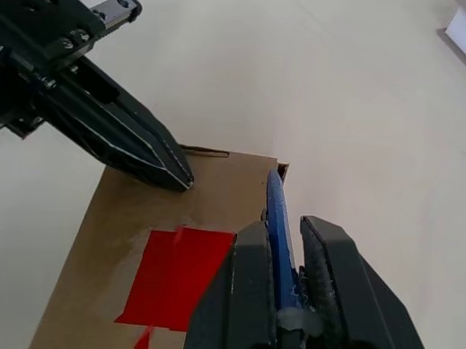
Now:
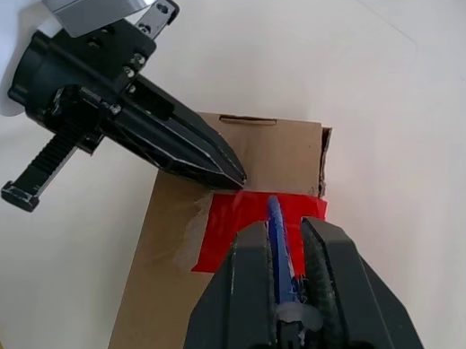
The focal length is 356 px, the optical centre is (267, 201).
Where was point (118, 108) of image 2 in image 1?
[51, 82]
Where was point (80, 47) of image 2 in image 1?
[13, 9]
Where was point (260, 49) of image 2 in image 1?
[243, 64]
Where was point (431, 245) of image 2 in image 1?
[400, 283]
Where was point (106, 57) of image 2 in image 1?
[43, 24]
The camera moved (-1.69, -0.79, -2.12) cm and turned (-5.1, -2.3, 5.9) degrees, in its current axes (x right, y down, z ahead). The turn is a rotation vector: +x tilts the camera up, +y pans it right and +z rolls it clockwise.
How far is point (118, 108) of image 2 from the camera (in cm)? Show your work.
Match in image 1: (51, 82)
Lens distortion: small
Corrected for the turn = (51, 82) rotated by (5.1, 2.3, -5.9) degrees = (51, 72)
Shift in x = 51 − 118 = -67 px
Pixels from centre = 51 − 267 = -216 px
Depth = (focal length × move right − pixels from centre × move ahead) ÷ shift = (356 × (-1.69) − (-216) × (-2.12)) ÷ (-67) = (-601.64 − 457.92) ÷ (-67) = -1059.56 ÷ (-67) = 15.8 cm
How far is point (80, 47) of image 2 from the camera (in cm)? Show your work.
Match in image 1: (13, 9)
Lens distortion: small
Corrected for the turn = (13, 9) rotated by (5.1, 2.3, -5.9) degrees = (2, 0)
Shift in x = 2 − 80 = -78 px
Pixels from centre = 2 − 267 = -265 px
Depth = (focal length × move right − pixels from centre × move ahead) ÷ shift = (356 × (-1.69) − (-265) × (-2.12)) ÷ (-78) = (-601.64 − 561.8) ÷ (-78) = -1163.44 ÷ (-78) = 14.9 cm
